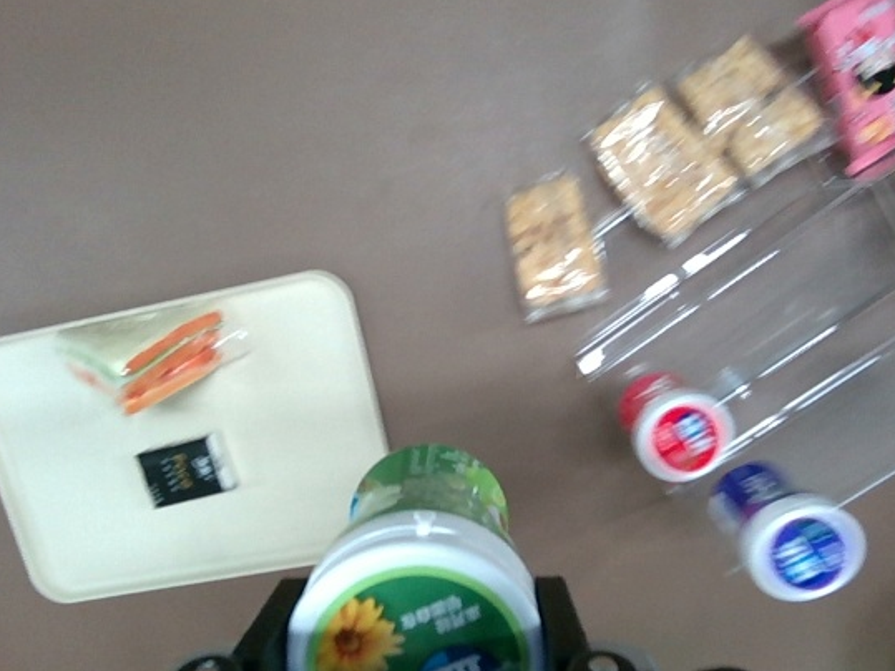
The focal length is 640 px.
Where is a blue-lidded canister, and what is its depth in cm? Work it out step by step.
Location: (801, 545)
Endpoints: (713, 495), (851, 578)
Size in the image = sqrt((851 - 713)**2 + (578 - 495)**2) = 161 px
Actual size ~ 9.2 cm
Depth = focal length * actual size / size in the image = 640 * 9.2 / 161 = 36.6 cm
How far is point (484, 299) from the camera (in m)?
0.56
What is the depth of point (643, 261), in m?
0.54
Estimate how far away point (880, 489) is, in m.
0.56
